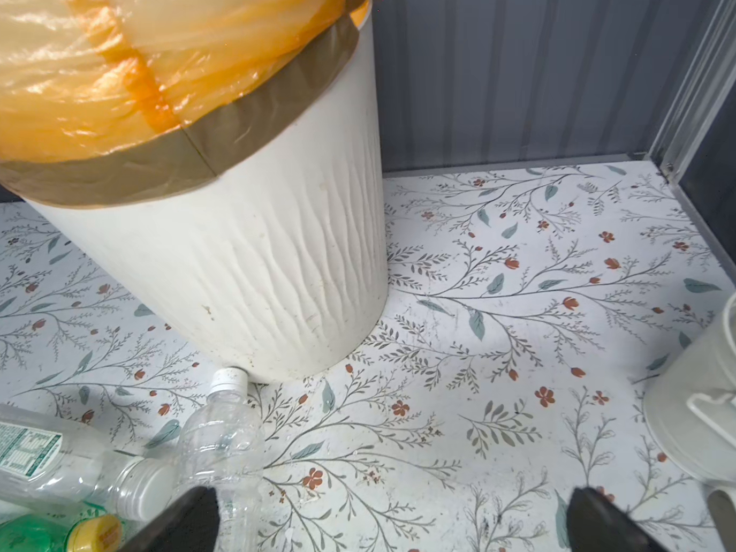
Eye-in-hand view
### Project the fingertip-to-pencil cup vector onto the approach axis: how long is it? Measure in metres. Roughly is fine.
0.10m.

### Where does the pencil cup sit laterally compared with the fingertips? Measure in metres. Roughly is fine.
0.21m to the right.

